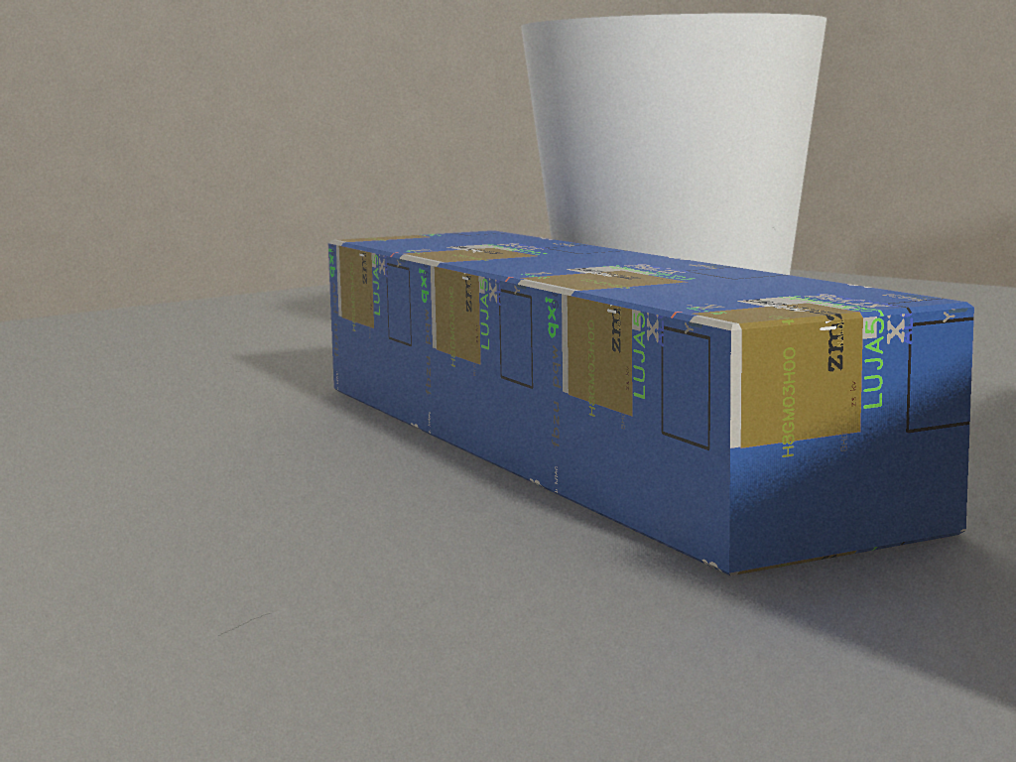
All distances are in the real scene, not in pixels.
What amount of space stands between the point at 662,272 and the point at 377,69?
8.836 ft

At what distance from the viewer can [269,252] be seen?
114.74 inches

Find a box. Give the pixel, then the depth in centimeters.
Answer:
[670, 388], 23.4 centimeters

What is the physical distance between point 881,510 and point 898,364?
0.075 feet

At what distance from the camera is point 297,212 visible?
2914 millimetres

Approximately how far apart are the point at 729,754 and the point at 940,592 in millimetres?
65

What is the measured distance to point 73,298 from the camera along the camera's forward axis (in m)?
2.845

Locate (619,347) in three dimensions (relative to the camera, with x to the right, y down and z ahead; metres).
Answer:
(0.018, -0.005, 0.247)

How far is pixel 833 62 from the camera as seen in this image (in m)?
3.114

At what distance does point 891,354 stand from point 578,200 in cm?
14.7

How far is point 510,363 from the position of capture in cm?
28.5

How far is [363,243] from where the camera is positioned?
0.360 m

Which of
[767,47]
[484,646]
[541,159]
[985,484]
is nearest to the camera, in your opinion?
[484,646]

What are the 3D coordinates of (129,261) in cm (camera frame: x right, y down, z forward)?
(-71.7, -22.6, 285.7)

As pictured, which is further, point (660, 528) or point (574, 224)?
point (574, 224)

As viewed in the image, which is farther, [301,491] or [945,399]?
[301,491]

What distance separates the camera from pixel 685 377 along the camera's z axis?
0.230 meters

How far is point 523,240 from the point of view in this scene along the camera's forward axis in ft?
1.181
